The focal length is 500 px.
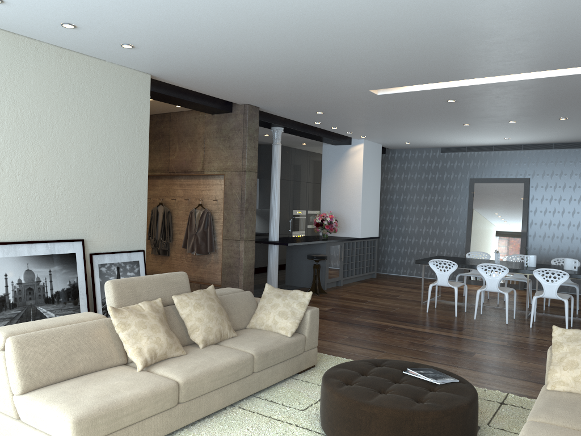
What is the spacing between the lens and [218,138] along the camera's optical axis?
7.55m

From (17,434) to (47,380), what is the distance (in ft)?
1.08

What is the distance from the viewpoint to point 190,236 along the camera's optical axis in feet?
25.7

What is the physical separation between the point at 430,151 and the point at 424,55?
23.2 ft

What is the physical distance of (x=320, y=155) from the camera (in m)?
13.5

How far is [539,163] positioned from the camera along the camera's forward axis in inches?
405

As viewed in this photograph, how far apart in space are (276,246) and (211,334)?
4.65m

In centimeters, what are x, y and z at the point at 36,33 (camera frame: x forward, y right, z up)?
(448, -226, 164)

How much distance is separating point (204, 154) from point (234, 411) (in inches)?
188

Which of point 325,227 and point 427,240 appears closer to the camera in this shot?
point 325,227

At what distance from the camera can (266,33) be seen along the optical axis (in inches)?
169

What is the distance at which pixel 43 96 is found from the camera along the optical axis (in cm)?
472

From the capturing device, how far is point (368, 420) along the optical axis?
3.03 meters

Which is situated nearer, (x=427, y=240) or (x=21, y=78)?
(x=21, y=78)

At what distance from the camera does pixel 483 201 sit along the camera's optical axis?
10832 millimetres

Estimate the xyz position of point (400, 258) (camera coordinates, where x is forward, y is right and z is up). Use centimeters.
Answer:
(1193, 262, -96)

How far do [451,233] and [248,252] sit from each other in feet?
18.9

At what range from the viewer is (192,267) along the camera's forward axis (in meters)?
7.99

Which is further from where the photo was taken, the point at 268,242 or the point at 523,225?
the point at 523,225

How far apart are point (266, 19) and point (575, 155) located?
329 inches

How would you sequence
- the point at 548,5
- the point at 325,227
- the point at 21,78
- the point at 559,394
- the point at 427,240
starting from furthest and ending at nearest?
the point at 427,240, the point at 325,227, the point at 21,78, the point at 548,5, the point at 559,394

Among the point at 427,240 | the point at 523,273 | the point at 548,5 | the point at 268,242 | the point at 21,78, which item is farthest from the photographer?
the point at 427,240

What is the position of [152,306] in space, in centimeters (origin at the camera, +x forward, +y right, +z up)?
(382, -104, -67)
